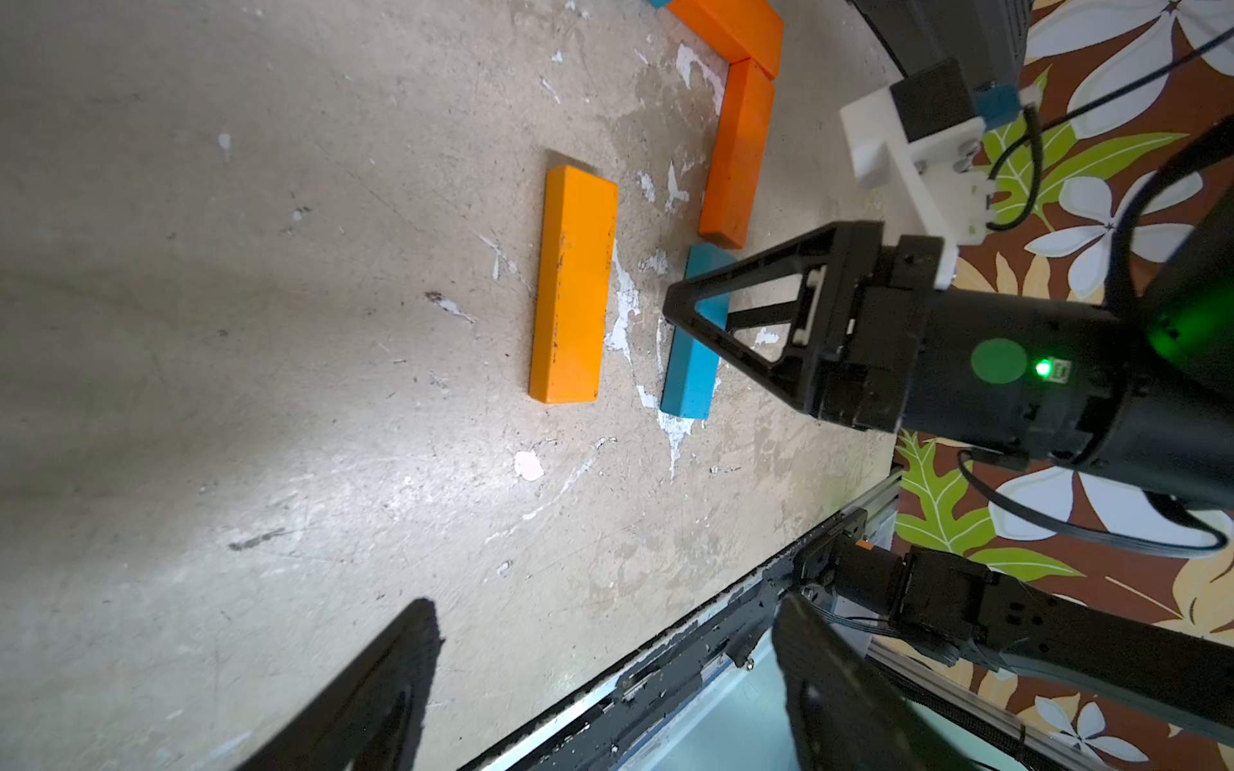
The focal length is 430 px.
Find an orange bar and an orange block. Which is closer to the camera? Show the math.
Orange bar: pixel (739, 27), depth ≈ 21.9 cm
Orange block: pixel (580, 196), depth ≈ 17.0 cm
Depths: 17.0 < 21.9
Answer: orange block
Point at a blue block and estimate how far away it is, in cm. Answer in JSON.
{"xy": [691, 360], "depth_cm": 23.7}
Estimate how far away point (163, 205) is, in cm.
10.3
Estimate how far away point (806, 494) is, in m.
0.434
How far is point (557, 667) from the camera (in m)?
0.224
